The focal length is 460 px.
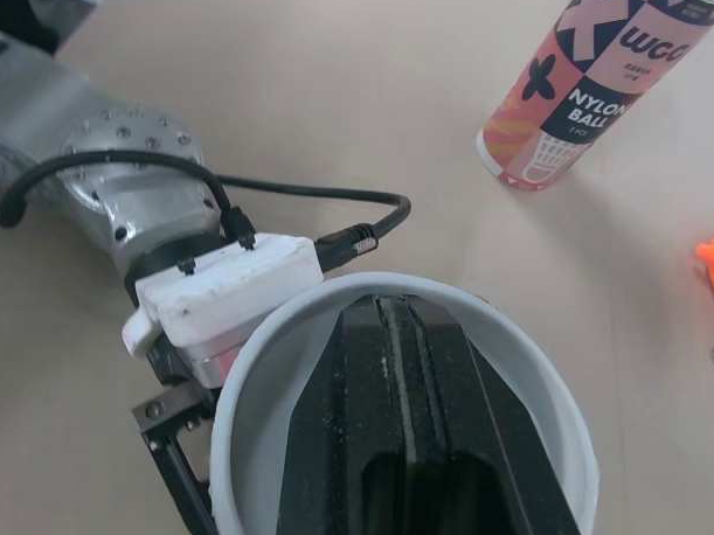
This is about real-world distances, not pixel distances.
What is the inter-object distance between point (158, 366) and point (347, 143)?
0.195 m

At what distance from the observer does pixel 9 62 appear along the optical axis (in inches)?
7.73

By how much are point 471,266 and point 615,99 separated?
0.404 ft

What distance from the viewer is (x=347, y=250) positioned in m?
0.158

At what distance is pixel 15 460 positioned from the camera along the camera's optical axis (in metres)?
0.190

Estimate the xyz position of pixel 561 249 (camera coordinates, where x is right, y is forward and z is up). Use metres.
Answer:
(0.141, 0.318, 0.012)

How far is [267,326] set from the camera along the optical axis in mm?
88

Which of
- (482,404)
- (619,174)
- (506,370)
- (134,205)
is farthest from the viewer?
(619,174)

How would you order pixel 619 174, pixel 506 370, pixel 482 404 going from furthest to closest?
pixel 619 174, pixel 506 370, pixel 482 404

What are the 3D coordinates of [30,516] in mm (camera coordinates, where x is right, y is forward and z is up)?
(-132, 183, -101)

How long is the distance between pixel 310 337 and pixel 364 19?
1.158 ft

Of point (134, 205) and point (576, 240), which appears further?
point (576, 240)

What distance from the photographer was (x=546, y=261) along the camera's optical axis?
12.21 inches

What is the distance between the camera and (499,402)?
6.5 centimetres

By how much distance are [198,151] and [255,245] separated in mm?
86

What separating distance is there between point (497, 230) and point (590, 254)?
0.235ft

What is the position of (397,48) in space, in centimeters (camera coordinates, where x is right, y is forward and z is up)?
(3.3, 36.8, 17.5)

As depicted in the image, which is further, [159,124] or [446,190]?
[446,190]

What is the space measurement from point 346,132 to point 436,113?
0.252ft

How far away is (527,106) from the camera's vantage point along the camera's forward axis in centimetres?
28.4

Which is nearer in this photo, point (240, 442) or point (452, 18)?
point (240, 442)

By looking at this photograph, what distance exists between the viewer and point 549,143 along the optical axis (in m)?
0.290

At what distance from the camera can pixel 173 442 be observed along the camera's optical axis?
0.167 m
